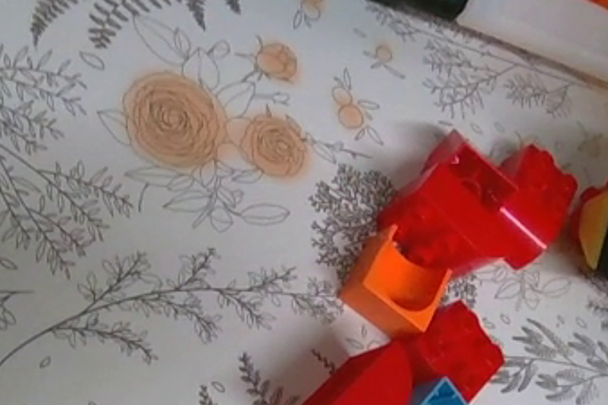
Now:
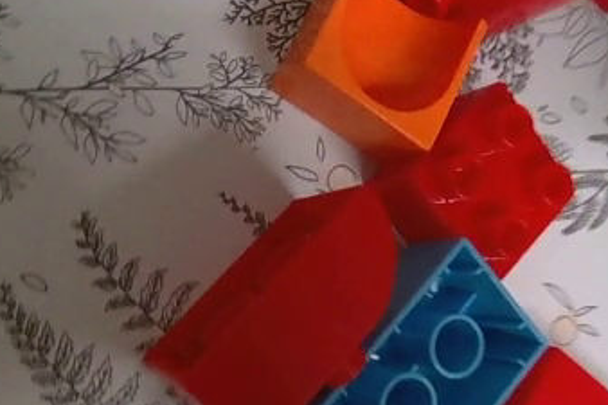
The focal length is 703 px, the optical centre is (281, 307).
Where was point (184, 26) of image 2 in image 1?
[296, 263]
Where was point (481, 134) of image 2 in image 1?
[451, 325]
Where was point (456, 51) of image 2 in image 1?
[435, 284]
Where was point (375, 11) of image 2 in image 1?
[393, 262]
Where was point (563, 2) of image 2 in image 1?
[491, 262]
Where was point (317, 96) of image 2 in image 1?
[365, 301]
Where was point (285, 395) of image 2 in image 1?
out of view
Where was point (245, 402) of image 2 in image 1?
out of view
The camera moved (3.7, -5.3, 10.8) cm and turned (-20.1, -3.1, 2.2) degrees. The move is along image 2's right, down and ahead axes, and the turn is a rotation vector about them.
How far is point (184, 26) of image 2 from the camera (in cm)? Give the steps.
Same point in image 1: (296, 263)
Lens distortion: small
Without the rotation = (296, 263) rotated by (20.1, 3.1, -2.2) degrees = (331, -3)
Shift in x = 331 − 184 = 147 px
Pixels from centre = 331 − 281 = 50 px
Depth = (focal length × move right − pixels from centre × move ahead) / shift = (703 × 3.7 − 50 × 10.8) / 147 = (2601.1 − 540) / 147 = 2061.1 / 147 = 14.0 cm
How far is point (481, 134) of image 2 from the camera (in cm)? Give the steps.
Same point in image 1: (451, 325)
Lens distortion: small
Without the rotation = (451, 325) rotated by (20.1, 3.1, -2.2) degrees = (499, 60)
Shift in y = 60 − 134 = -74 px
Pixels from centre = 60 − 307 = -247 px
Depth = (focal length × move down − pixels from centre × move ahead) / shift = (703 × (-5.3) − (-247) × 10.8) / (-74) = (-3725.9 − (-2667.6)) / (-74) = -1058.3 / (-74) = 14.3 cm
